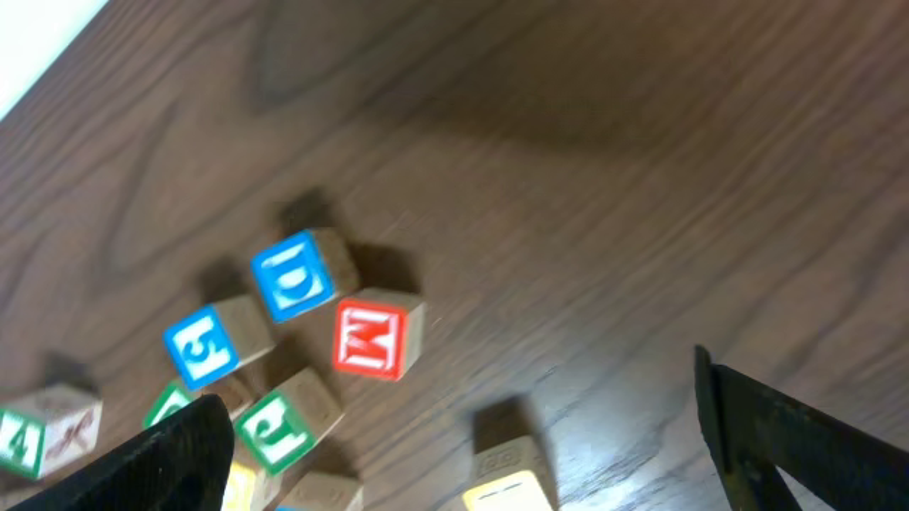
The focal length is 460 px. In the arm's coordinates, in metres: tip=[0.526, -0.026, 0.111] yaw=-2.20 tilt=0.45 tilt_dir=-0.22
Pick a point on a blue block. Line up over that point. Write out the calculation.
Blue block: pixel (196, 339)
Where the gripper would land: (500, 327)
Offset right in the image ≈ -0.132 m
Offset up in the image ≈ -0.006 m
Image right, in the arm's axes = (cos(yaw), sin(yaw)) = (cos(-2.20), sin(-2.20)) = (-0.589, -0.808)
Image up, in the arm's axes = (-sin(yaw), cos(yaw)) = (0.808, -0.589)
Move = offset right · image right + offset up · image up = -0.132 · (-0.589, -0.808) + (-0.006) · (0.808, -0.589) = (0.073, 0.110) m
Goal = tip + move = (0.526, -0.026) + (0.073, 0.110) = (0.599, 0.084) m
Distance to move = √(0.073² + 0.110²) = 0.132 m
Lined up before moving (within 0.02 m)? 0.132 ≥ 0.02, so no
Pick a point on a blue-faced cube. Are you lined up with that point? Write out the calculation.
Blue-faced cube: pixel (304, 270)
Where the gripper would land: (500, 327)
Offset right in the image ≈ -0.079 m
Offset up in the image ≈ 0.027 m
Image right, in the arm's axes = (cos(yaw), sin(yaw)) = (cos(-2.20), sin(-2.20)) = (-0.589, -0.808)
Image up, in the arm's axes = (-sin(yaw), cos(yaw)) = (0.808, -0.589)
Move = offset right · image right + offset up · image up = -0.079 · (-0.589, -0.808) + 0.027 · (0.808, -0.589) = (0.068, 0.048) m
Goal = tip + move = (0.526, -0.026) + (0.068, 0.048) = (0.594, 0.022) m
Distance to move = √(0.068² + 0.048²) = 0.083 m
Lined up (within 0.02 m)? 0.083 ≥ 0.02, so no
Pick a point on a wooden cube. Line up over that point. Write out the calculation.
Wooden cube: pixel (49, 420)
Where the gripper would land: (500, 327)
Offset right in the image ≈ -0.222 m
Offset up in the image ≈ -0.052 m
Image right, in the arm's axes = (cos(yaw), sin(yaw)) = (cos(-2.20), sin(-2.20)) = (-0.589, -0.808)
Image up, in the arm's axes = (-sin(yaw), cos(yaw)) = (0.808, -0.589)
Move = offset right · image right + offset up · image up = -0.222 · (-0.589, -0.808) + (-0.052) · (0.808, -0.589) = (0.089, 0.210) m
Goal = tip + move = (0.526, -0.026) + (0.089, 0.210) = (0.615, 0.184) m
Distance to move = √(0.089² + 0.210²) = 0.228 m
Lined up before moving (within 0.02 m)? 0.228 ≥ 0.02, so no
